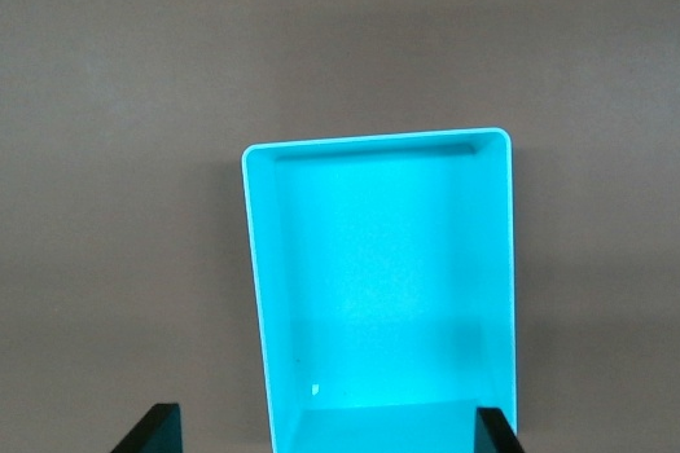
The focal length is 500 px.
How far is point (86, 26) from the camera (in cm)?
52.8
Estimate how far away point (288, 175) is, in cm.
54.8
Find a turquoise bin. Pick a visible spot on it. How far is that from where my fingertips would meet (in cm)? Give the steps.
Where the fingertips would meet: pixel (332, 417), depth ~ 16.4 cm
Turquoise bin: pixel (381, 233), depth ~ 55.8 cm
Ahead = object depth - fingertip depth = 55.8 - 16.4 = 39.4 cm
Right of the fingertips ~ 2.8 cm
Down from the fingertips ~ -6.1 cm
Distance = sqrt(ahead**2 + right**2 + down**2) = sqrt(39.4**2 + 2.8**2 + (-6.1)**2) = 40.0 cm
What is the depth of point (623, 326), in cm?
57.7
